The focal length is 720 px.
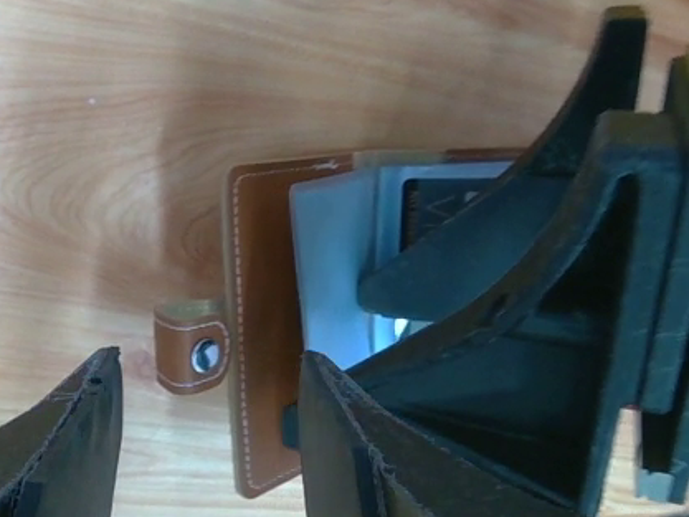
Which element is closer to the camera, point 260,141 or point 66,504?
point 66,504

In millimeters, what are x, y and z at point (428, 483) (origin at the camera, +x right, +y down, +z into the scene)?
(9, 26, 83)

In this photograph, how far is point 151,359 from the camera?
0.784ft

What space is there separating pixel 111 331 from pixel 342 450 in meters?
0.154

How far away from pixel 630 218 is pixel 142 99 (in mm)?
147

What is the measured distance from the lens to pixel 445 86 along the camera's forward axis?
0.266 m

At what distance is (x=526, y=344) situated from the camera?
158 millimetres

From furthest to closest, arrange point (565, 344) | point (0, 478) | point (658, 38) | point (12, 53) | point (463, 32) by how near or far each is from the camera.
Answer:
1. point (658, 38)
2. point (463, 32)
3. point (12, 53)
4. point (565, 344)
5. point (0, 478)

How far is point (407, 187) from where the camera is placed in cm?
25.6

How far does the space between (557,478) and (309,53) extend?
0.152 m

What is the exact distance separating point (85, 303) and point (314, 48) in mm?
114

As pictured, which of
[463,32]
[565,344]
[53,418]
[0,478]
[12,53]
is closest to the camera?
[0,478]

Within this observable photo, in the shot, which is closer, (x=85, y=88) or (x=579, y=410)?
(x=579, y=410)

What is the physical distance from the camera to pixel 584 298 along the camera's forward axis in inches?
5.96

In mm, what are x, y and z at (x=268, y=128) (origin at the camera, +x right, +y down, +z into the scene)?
(-26, -44, 241)

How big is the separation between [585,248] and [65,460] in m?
0.104

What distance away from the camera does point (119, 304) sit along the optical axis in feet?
0.756

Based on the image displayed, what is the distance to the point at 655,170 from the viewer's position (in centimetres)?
12.9

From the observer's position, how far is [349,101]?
25.1cm

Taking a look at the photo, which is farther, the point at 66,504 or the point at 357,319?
the point at 357,319

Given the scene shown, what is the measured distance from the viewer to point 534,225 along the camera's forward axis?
9.15 inches

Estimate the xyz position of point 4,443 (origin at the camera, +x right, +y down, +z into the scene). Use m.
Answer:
(-0.044, 0.024, 0.086)

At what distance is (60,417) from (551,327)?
3.92 inches
